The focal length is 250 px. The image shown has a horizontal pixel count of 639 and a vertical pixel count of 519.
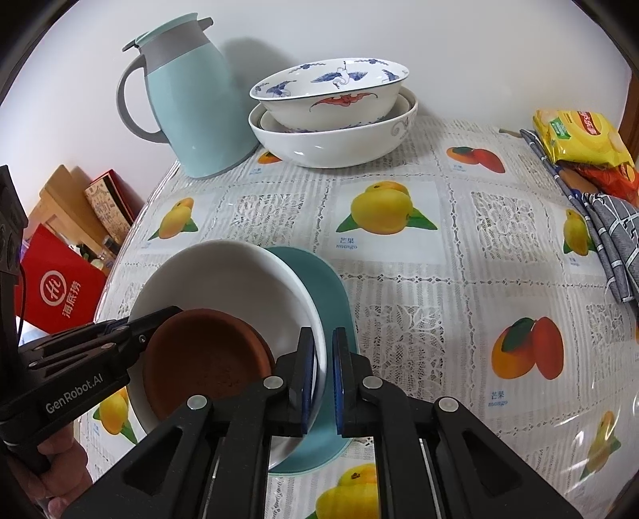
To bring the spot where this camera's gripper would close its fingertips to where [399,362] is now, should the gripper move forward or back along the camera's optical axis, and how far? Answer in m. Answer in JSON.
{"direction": "forward", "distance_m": 0.023}

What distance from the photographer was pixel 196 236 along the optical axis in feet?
0.788

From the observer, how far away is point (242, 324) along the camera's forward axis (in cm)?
11.6

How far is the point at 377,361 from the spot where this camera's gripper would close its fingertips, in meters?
0.049

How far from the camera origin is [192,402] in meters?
0.063

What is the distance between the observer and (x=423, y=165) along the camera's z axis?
241mm

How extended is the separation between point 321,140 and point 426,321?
17.0 centimetres

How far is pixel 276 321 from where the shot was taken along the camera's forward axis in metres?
0.129

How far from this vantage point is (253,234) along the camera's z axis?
22.5 centimetres

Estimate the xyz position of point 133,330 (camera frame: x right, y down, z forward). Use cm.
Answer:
(-10.7, 3.2, 10.4)

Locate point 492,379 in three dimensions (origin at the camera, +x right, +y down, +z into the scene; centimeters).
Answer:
(11.8, 7.6, 13.2)

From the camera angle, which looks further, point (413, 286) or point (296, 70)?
point (296, 70)

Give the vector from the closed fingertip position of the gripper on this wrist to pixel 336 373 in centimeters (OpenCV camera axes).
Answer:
(0.4, 0.2, -4.2)

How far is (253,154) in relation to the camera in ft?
1.023

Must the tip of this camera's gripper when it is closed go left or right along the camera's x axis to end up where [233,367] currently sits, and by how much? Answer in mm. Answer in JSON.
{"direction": "left", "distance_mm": 47}

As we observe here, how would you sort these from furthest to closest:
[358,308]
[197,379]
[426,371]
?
1. [358,308]
2. [426,371]
3. [197,379]

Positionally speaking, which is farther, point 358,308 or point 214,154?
point 214,154

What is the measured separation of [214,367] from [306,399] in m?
0.065

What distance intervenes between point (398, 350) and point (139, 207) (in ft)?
2.467

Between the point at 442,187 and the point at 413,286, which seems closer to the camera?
the point at 413,286

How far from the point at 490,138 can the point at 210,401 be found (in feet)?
1.403

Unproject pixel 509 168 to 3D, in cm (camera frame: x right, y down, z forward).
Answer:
(24.1, -13.5, 23.1)

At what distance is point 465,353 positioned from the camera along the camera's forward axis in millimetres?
146

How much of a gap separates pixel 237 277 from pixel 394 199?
155 millimetres

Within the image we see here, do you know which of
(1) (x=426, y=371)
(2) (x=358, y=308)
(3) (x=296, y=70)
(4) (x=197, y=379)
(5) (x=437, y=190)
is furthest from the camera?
(3) (x=296, y=70)

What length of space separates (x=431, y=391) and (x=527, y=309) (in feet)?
0.351

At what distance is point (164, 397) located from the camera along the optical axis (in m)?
0.096
